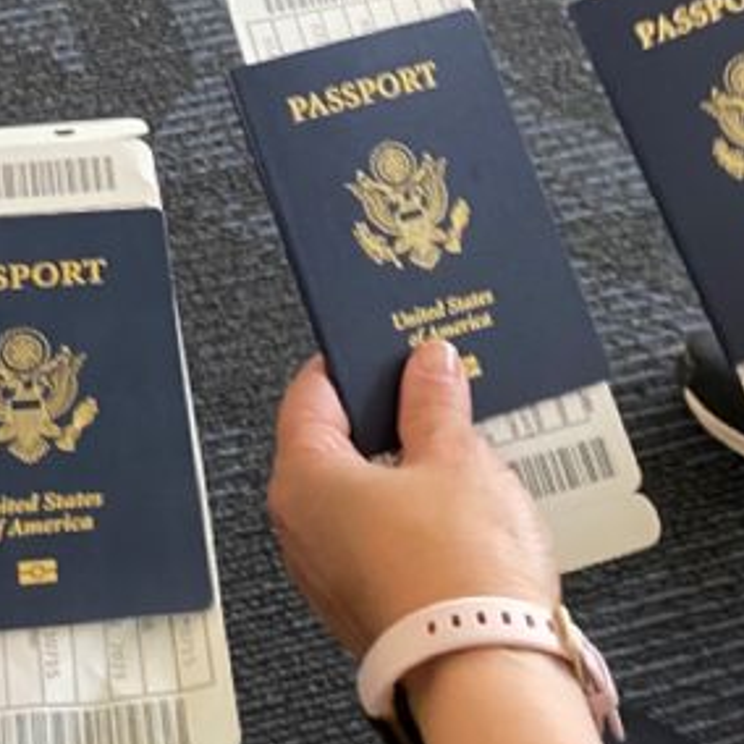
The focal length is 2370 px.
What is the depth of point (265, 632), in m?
0.98
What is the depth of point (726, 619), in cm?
98.7
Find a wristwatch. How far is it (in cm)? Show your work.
Position in the image: (478, 632)
Edges: (360, 671), (595, 648)
Apparent span = √((595 - 360)² + (671 - 648)²) = 236 px
Physical span ≈ 6.8 cm
Distance from the camera = focal length × physical span / apparent span = 2370 × 6.8 / 236 = 68.3 cm
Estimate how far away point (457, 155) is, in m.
0.85
